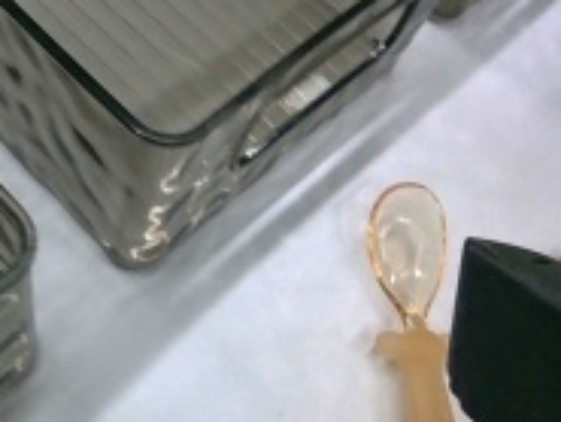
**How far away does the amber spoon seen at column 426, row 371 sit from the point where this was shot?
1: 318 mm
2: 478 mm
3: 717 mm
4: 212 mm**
4

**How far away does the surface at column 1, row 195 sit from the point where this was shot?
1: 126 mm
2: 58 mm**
1

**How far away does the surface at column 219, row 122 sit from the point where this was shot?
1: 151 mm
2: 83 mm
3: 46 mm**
1

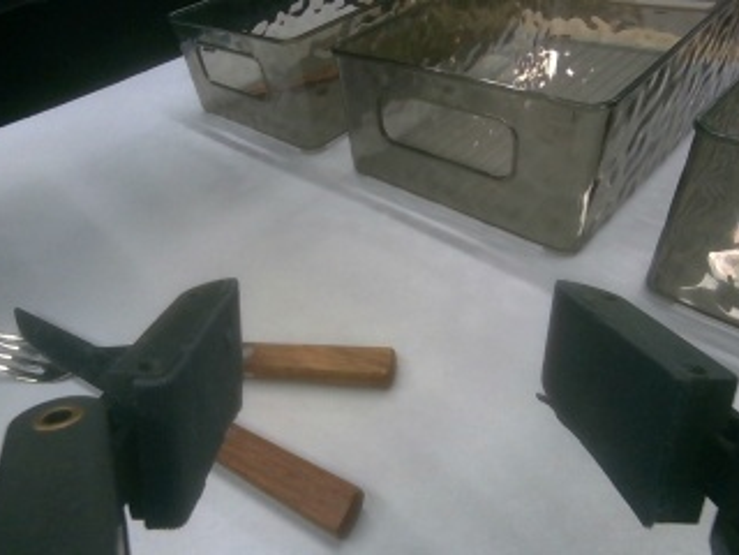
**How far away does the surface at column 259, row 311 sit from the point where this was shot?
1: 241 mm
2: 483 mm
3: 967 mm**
1

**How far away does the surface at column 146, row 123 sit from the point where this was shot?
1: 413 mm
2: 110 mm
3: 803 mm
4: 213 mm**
1

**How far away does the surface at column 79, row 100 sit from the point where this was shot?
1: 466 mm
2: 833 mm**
1

